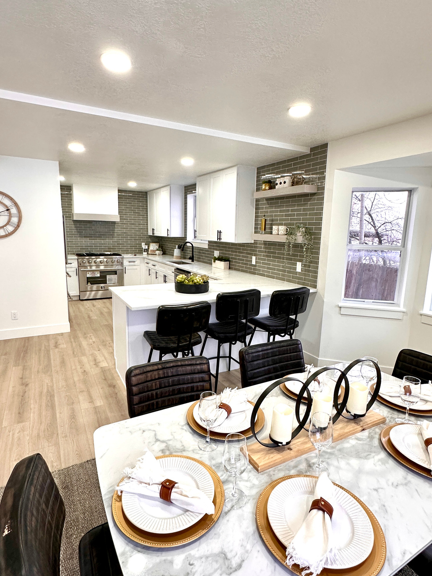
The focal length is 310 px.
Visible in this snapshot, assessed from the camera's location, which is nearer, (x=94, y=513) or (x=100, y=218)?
(x=94, y=513)

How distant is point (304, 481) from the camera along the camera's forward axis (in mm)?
1003

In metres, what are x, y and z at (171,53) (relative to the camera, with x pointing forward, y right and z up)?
(1.72, -0.24, 1.28)

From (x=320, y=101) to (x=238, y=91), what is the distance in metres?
0.63

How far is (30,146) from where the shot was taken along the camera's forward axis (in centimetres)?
341

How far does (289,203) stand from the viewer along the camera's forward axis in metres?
3.97

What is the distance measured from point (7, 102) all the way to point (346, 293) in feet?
11.7

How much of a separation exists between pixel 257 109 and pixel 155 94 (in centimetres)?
79

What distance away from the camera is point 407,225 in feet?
11.0

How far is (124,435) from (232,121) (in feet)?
8.52

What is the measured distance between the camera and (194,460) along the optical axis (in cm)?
107

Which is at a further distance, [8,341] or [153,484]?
[8,341]

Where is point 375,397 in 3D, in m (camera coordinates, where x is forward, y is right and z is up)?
(1.32, 0.66, -0.46)

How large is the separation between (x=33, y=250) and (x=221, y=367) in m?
2.99

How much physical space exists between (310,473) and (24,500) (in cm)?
87

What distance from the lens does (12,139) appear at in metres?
3.13

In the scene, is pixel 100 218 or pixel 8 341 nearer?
pixel 8 341

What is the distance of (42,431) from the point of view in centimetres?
243

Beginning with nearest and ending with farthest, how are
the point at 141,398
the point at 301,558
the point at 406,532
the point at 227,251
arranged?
the point at 301,558, the point at 406,532, the point at 141,398, the point at 227,251

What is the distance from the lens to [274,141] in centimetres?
338

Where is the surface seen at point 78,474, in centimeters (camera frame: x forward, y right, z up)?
(200, -89, -120)

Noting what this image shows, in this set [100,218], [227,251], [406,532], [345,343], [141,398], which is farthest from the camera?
[100,218]

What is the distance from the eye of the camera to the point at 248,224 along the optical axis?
15.0ft
